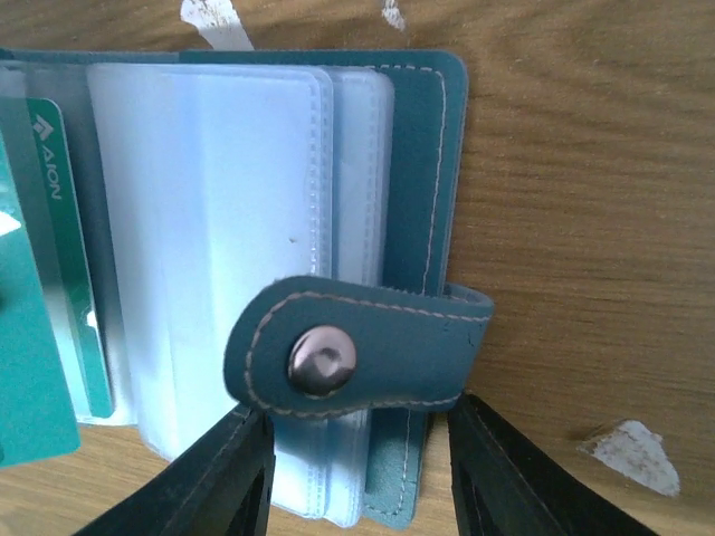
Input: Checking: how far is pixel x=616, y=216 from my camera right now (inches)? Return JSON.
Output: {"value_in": 2.9}
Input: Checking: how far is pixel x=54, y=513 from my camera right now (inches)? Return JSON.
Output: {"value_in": 6.8}
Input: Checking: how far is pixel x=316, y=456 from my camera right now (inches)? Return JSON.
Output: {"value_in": 3.7}
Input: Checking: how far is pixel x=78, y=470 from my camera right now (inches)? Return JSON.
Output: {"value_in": 6.2}
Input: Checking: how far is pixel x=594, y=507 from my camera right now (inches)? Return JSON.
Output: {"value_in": 2.1}
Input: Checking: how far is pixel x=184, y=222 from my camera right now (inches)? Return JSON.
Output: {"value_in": 3.3}
